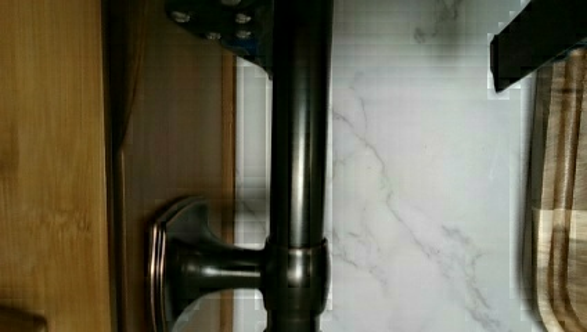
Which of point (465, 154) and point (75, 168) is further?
point (465, 154)

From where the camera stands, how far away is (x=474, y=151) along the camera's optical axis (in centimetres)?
22.4

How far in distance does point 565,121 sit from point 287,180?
0.14 metres

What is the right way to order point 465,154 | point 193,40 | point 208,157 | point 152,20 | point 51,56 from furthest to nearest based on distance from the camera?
point 465,154
point 208,157
point 193,40
point 152,20
point 51,56

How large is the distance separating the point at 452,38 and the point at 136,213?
17.3 cm

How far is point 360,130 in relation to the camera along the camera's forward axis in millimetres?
232

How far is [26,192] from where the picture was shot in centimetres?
12.3

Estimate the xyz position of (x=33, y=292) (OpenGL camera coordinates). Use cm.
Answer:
(-7.9, -3.9, -12.7)

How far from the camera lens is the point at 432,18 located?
21.9 centimetres

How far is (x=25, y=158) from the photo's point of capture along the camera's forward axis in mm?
121

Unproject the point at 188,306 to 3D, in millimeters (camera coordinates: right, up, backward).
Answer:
(-42, -56, -164)

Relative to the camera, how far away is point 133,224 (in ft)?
0.45

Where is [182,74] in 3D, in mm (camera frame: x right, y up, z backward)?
(-46, 35, -169)

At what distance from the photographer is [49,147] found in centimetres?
12.0

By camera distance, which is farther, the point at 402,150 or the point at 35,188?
the point at 402,150

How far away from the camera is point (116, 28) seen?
121mm

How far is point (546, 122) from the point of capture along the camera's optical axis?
20.4 cm

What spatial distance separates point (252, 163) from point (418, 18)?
4.62 inches

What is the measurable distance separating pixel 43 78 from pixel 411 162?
0.571 ft

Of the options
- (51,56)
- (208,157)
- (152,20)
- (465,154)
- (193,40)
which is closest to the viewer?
(51,56)

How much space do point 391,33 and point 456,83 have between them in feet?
0.14

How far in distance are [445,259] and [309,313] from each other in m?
0.10

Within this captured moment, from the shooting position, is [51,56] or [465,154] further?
[465,154]
